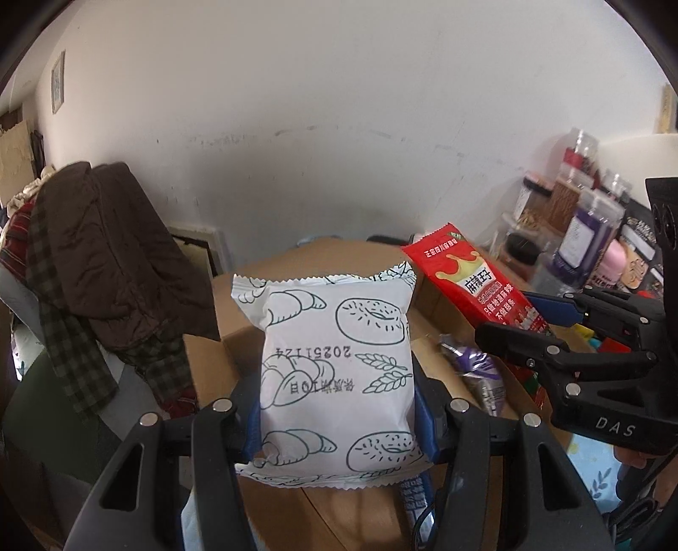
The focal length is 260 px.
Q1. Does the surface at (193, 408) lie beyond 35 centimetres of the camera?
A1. yes

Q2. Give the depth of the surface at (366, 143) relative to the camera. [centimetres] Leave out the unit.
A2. 41.5

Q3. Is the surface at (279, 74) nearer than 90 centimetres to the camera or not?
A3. yes

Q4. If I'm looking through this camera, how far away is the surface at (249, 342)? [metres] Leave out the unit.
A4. 0.203

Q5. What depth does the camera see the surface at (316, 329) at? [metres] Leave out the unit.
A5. 0.085

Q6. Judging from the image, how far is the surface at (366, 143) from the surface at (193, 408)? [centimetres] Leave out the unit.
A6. 65.8

